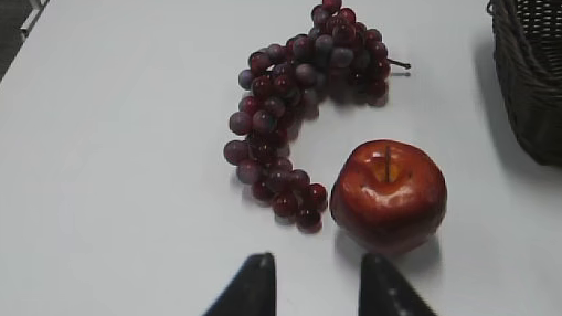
Operator: Which side should I shove the dark red apple from, right or left, so it slides out of the frame across the more distant side edge?
Options: left | right
Robot: right
Operator: A lid slides in horizontally and hides the dark red apple only after hiding the grape near 234,148. From which side of the image does it enter: right or left?
Options: left | right
Robot: left
